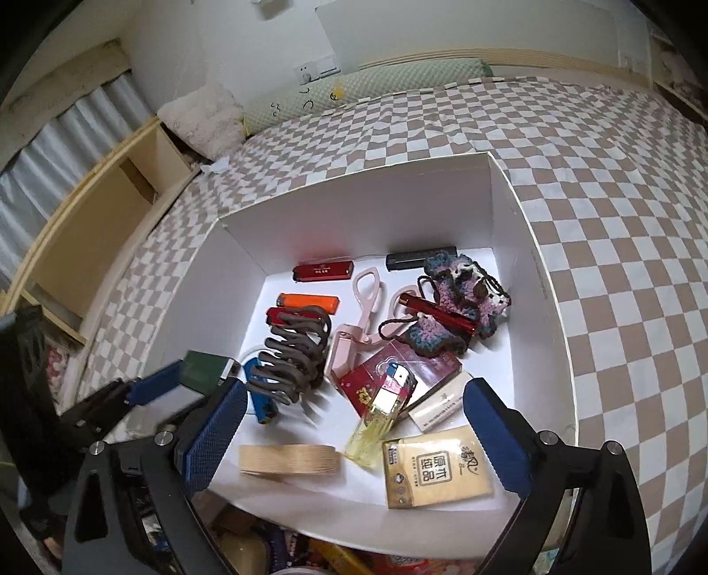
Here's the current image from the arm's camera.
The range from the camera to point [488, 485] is 14 centimeters.
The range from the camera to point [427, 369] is 20 centimeters.
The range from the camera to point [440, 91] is 58 centimeters.
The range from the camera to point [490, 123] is 42 centimeters.
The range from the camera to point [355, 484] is 19 centimeters.
